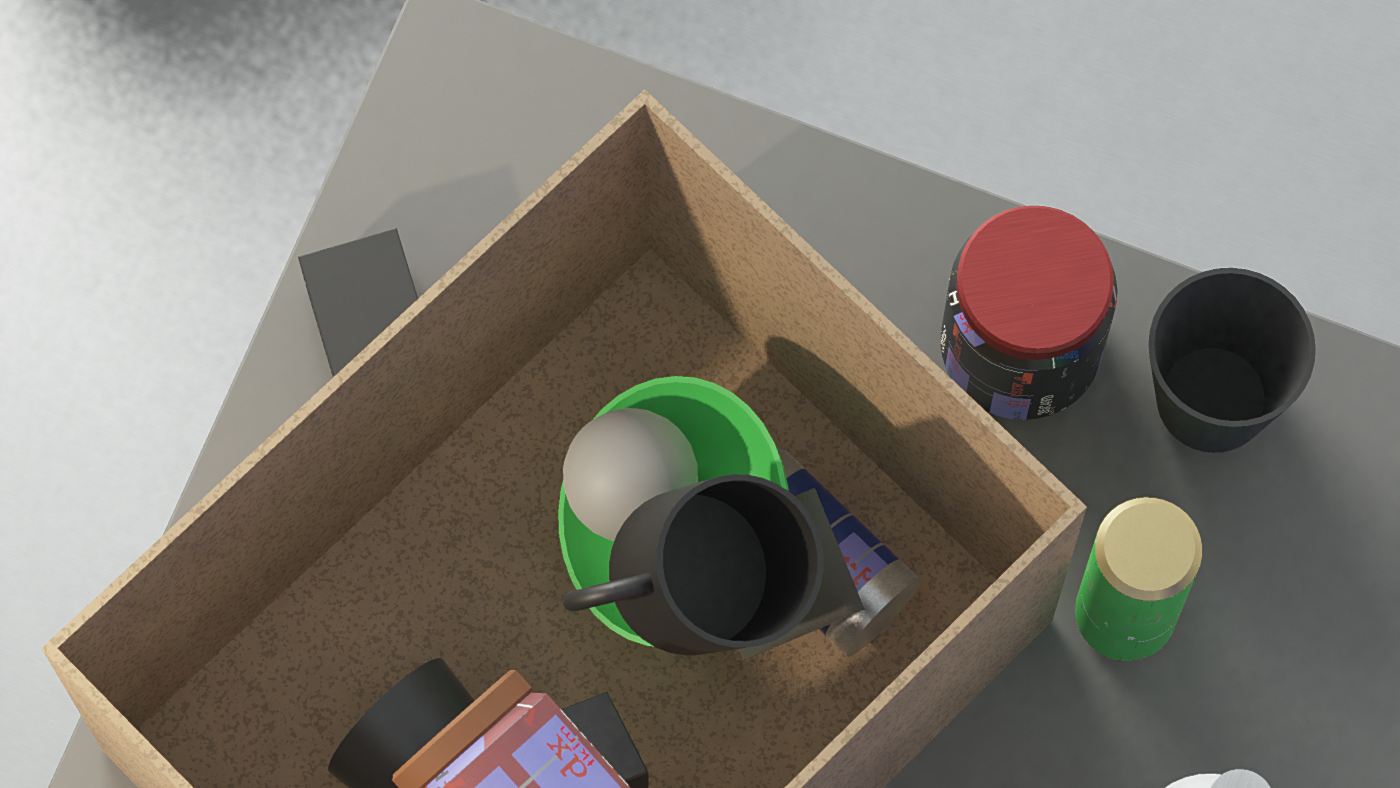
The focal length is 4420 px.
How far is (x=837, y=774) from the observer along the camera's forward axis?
2123 millimetres

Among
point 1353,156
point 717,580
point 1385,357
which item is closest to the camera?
point 717,580

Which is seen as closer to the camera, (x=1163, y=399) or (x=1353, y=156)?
(x=1163, y=399)

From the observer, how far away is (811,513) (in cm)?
226.5

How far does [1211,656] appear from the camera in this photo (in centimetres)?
230.7

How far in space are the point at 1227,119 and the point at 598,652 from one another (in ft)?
3.990

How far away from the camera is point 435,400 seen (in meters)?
2.268

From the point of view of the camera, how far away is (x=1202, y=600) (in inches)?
91.18

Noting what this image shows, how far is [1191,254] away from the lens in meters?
3.346

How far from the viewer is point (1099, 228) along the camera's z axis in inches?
131.99

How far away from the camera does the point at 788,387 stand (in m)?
2.348

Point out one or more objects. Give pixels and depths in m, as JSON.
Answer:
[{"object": "can", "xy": [1137, 578], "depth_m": 2.181}, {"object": "mug", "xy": [712, 567], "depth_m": 2.194}]

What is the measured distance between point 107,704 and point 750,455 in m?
0.369

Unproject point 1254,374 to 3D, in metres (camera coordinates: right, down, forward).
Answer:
(0.295, -0.010, 2.349)

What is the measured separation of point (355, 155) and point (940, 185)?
317mm

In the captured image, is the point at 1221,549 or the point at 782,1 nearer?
the point at 1221,549

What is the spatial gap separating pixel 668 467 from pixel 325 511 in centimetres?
18.3

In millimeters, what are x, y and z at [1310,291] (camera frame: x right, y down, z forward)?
(461, -77, 3337)
